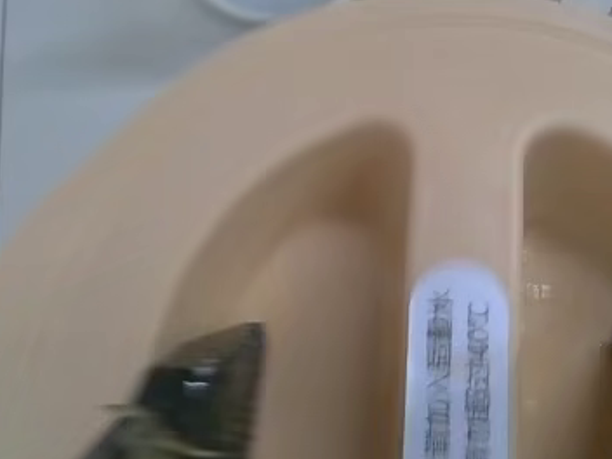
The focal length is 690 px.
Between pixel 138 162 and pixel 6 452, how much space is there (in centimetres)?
4.6

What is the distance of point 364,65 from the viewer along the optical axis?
0.363 feet

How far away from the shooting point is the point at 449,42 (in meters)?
0.111

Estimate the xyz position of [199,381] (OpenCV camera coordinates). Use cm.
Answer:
(-1.3, 1.8, 8.2)

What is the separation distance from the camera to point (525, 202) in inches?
4.35

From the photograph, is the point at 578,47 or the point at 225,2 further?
the point at 225,2

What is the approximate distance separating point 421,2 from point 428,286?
52 millimetres

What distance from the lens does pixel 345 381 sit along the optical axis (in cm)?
10.4

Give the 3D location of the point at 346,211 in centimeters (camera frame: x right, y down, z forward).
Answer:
(0.7, -0.3, 11.3)

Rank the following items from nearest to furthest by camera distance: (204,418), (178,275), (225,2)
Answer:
(204,418)
(178,275)
(225,2)

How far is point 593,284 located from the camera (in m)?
0.107

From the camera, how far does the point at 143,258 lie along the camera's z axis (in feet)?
0.337

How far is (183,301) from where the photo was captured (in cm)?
10.1

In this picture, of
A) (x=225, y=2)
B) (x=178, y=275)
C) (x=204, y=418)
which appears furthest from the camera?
(x=225, y=2)

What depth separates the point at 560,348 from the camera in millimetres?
102

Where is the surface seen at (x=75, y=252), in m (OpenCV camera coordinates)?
(-0.034, 0.004, 0.105)

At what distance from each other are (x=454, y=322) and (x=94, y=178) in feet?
0.198

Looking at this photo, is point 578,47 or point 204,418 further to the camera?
point 578,47

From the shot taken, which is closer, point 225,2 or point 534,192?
point 534,192

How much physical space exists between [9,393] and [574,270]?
8.8 centimetres

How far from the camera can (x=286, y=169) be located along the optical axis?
0.349 feet

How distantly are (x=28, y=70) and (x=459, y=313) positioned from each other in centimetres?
32.2

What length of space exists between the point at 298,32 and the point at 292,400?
0.060m
